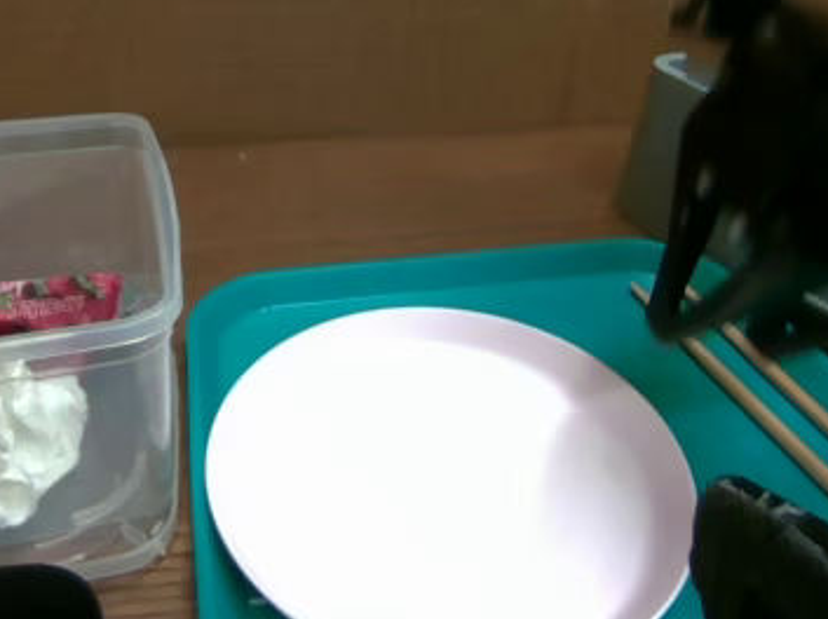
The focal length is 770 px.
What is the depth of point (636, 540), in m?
0.28
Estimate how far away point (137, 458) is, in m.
0.26
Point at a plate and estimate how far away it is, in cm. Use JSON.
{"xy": [453, 488], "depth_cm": 30.2}
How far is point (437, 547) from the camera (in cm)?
27.8
